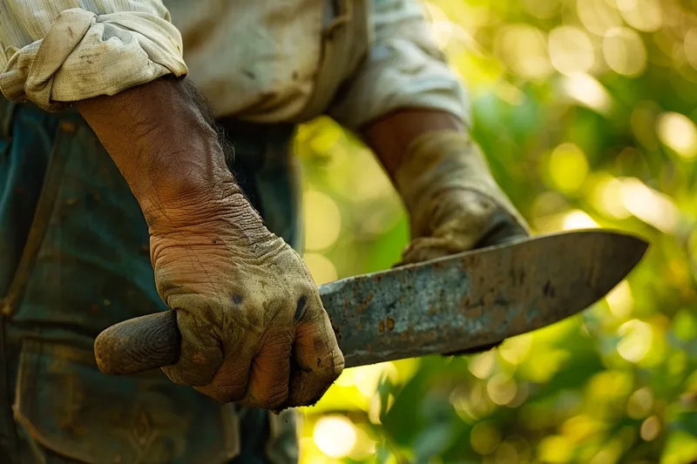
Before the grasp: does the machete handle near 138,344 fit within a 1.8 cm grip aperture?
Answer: no
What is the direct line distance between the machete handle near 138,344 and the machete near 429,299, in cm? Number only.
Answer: 33.5
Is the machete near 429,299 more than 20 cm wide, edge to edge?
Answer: no
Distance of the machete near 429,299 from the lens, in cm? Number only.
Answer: 123.1
